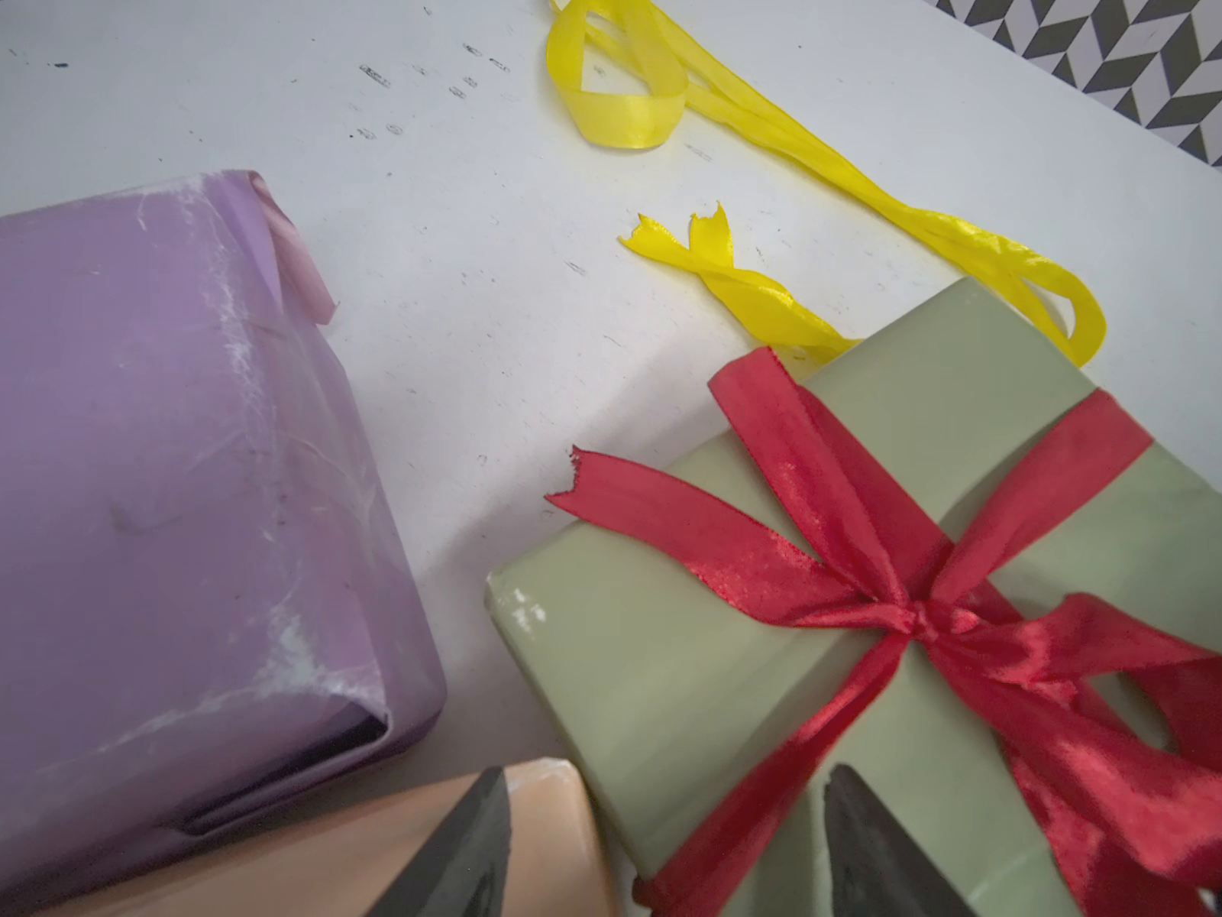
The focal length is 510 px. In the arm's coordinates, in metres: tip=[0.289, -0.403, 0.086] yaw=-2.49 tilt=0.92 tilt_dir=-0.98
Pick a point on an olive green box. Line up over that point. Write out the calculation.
Olive green box: pixel (657, 659)
Going straight down, the gripper lands at: (629, 770)
Gap right in the picture ≈ 0.007 m
Gap up in the picture ≈ 0.020 m
Picture right, in the arm's axes = (cos(yaw), sin(yaw)) = (cos(-2.49), sin(-2.49)) = (-0.795, -0.606)
Picture up, in the arm's axes = (-sin(yaw), cos(yaw)) = (0.606, -0.795)
Move = gap right × picture right + gap up × picture up = 0.007 × (-0.795, -0.606) + 0.020 × (0.606, -0.795) = (0.007, -0.020) m
New position = tip + move = (0.289, -0.403) + (0.007, -0.020) = (0.296, -0.423) m
Distance to move = √(0.007² + (-0.020)²) = 0.021 m
Already lined up (within 0.02 m)? 0.021 ≥ 0.02, so no
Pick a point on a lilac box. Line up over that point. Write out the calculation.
Lilac box: pixel (102, 476)
Going straight down, the gripper lands at: (629, 770)
Gap right in the picture ≈ -0.108 m
Gap up in the picture ≈ 0.050 m
Picture right, in the arm's axes = (cos(yaw), sin(yaw)) = (cos(-2.49), sin(-2.49)) = (-0.795, -0.606)
Picture up, in the arm's axes = (-sin(yaw), cos(yaw)) = (0.606, -0.795)
Move = gap right × picture right + gap up × picture up = -0.108 × (-0.795, -0.606) + 0.050 × (0.606, -0.795) = (0.116, 0.026) m
New position = tip + move = (0.289, -0.403) + (0.116, 0.026) = (0.405, -0.377) m
Distance to move = √(0.116² + 0.026²) = 0.119 m
Already lined up (within 0.02 m)? 0.119 ≥ 0.02, so no
